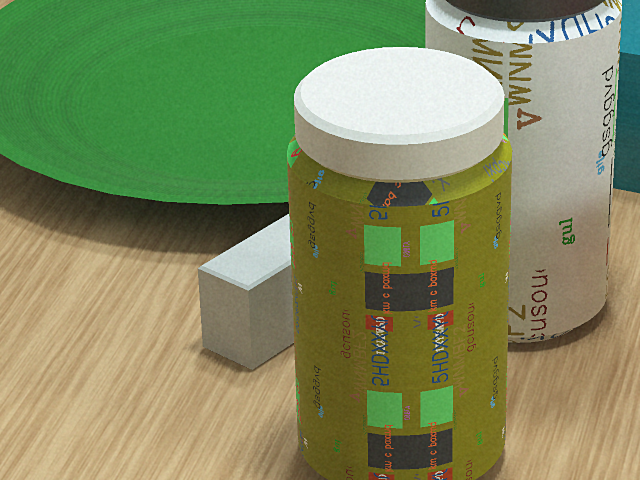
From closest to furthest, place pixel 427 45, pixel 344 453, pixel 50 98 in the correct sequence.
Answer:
pixel 344 453
pixel 427 45
pixel 50 98

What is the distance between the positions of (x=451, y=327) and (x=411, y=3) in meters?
0.35

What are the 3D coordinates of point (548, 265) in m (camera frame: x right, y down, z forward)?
(0.075, 0.008, 0.694)

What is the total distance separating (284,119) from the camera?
2.803ft

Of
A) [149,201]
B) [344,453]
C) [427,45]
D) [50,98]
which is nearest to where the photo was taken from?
[344,453]

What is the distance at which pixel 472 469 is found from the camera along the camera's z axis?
63.7 centimetres

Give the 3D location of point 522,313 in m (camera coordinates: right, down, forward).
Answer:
(0.068, 0.025, 0.702)

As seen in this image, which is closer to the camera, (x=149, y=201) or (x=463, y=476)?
(x=463, y=476)

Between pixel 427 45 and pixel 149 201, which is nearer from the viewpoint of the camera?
pixel 427 45

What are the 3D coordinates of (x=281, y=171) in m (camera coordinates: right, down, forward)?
(-0.015, -0.027, 0.816)

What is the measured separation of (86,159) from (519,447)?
0.24 m

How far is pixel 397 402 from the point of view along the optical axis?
2.020 feet

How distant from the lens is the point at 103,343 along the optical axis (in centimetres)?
72.2

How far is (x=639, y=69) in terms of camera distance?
0.78 m

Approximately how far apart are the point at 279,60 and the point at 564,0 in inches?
10.60

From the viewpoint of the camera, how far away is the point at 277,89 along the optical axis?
0.88m

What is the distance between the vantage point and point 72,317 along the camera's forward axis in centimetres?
73.7

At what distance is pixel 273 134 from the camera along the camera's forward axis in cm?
84.3

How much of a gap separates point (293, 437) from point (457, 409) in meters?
0.07

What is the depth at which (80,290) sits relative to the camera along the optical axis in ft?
2.47

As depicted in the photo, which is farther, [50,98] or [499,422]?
[50,98]

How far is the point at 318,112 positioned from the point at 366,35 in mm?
336
